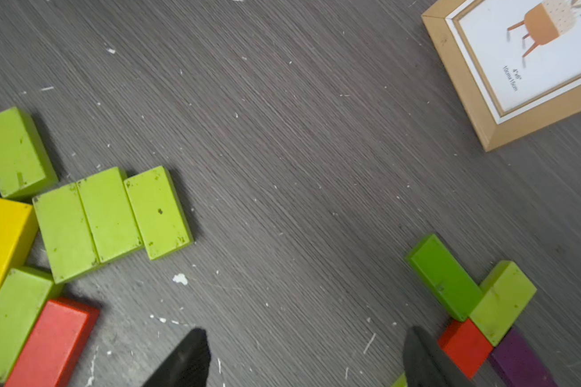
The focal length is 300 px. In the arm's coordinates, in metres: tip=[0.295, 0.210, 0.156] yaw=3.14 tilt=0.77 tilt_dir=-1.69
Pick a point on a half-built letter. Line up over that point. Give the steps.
Half-built letter: at (486, 317)
Spot straight below the gripper: (294, 298)
Gap right in the image: about 0.144 m
Gap up in the image: about -0.013 m
Image right, in the arm's axes = (cos(yaw), sin(yaw)) = (cos(3.14), sin(3.14)) = (-1.000, 0.002)
Image up, in the arm's axes = (-sin(yaw), cos(yaw)) = (-0.002, -1.000)
Move = gap right * image right + gap up * image up = 0.144 * (-1.000, 0.002) + (-0.013) * (-0.002, -1.000) = (-0.144, 0.013) m
Goal = tip + move = (0.295, 0.210) + (-0.144, 0.013) = (0.151, 0.223) m
Distance to move = sqrt((-0.144)^2 + 0.013^2) = 0.145 m
Lined up already (within 0.02 m)? 0.145 >= 0.02, so no
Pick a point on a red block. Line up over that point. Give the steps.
Red block: at (463, 348)
Spot straight below the gripper: (294, 298)
Gap right in the image: about 0.123 m
Gap up in the image: about -0.032 m
Image right, in the arm's axes = (cos(yaw), sin(yaw)) = (cos(3.14), sin(3.14)) = (-1.000, 0.002)
Image up, in the arm's axes = (-sin(yaw), cos(yaw)) = (-0.002, -1.000)
Move = gap right * image right + gap up * image up = 0.123 * (-1.000, 0.002) + (-0.032) * (-0.002, -1.000) = (-0.123, 0.032) m
Goal = tip + move = (0.295, 0.210) + (-0.123, 0.032) = (0.172, 0.242) m
Distance to move = sqrt((-0.123)^2 + 0.032^2) = 0.127 m
Lined up already (within 0.02 m)? 0.127 >= 0.02, so no
